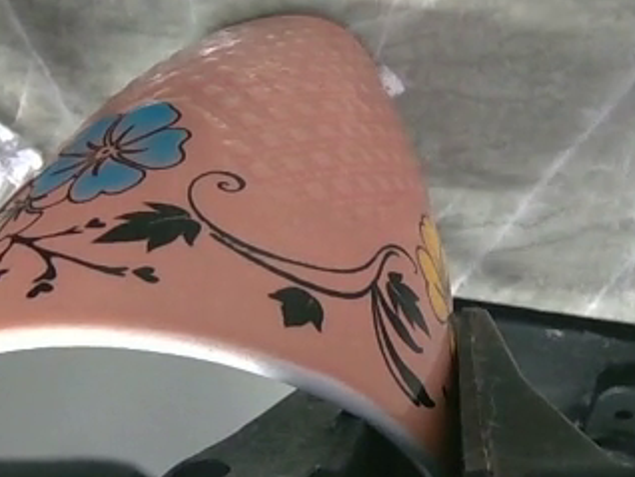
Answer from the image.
[INFO] camera-to-surface at <304, 372> distance (metres): 0.091
[INFO] which nearer the surface at <416, 212> vs the surface at <374, 342>: surface at <374, 342>
[INFO] camera distance the surface at <366, 32> minus the surface at <284, 90> (metres): 0.037
[INFO] the surface at <572, 322> distance to camera (metres): 0.229
